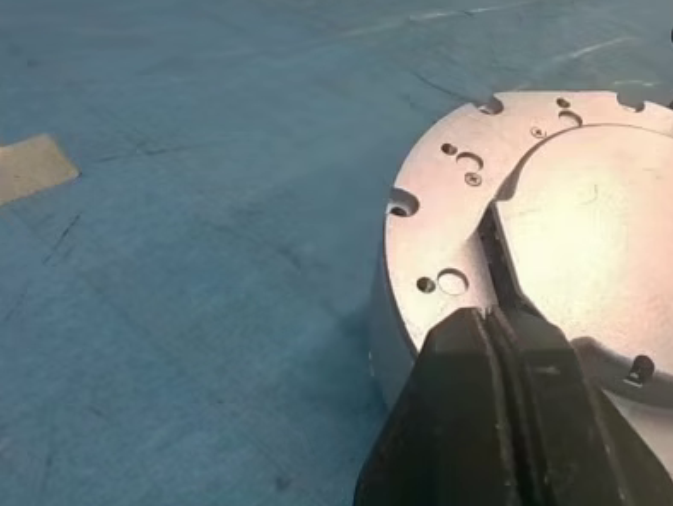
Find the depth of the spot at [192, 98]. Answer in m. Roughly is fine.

It's about 0.24m away.

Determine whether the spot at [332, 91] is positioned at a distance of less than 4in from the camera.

no

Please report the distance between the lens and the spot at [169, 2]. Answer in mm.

Depth: 301mm.

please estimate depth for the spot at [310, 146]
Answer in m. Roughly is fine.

0.22m.

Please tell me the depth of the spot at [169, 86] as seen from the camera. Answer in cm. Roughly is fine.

Maybe 24cm.

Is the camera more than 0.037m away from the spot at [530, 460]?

yes

